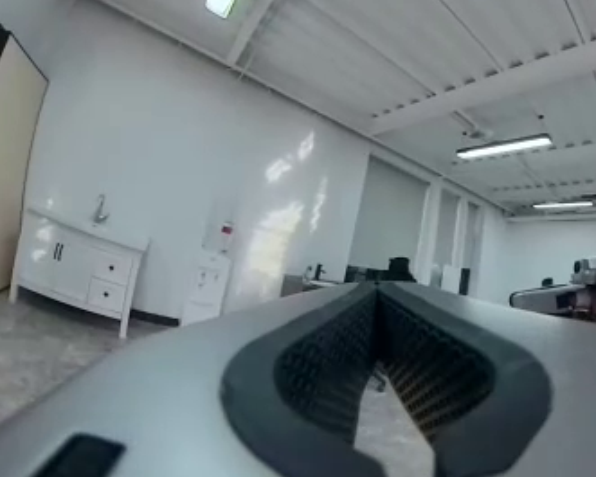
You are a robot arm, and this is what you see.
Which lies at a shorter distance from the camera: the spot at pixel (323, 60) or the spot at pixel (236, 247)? The closer one is the spot at pixel (323, 60).
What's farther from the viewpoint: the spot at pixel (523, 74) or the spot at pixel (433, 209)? The spot at pixel (433, 209), I'd say.
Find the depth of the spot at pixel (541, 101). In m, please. The depth is 1.71 m.
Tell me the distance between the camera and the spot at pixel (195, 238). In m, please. The spot at pixel (195, 238) sits about 2.86 m away.
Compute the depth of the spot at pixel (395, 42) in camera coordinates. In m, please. Somewhere near 1.72 m.
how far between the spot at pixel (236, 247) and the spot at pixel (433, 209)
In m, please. About 3.28 m.
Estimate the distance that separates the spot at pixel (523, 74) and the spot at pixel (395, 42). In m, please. Close to 1.15 m.
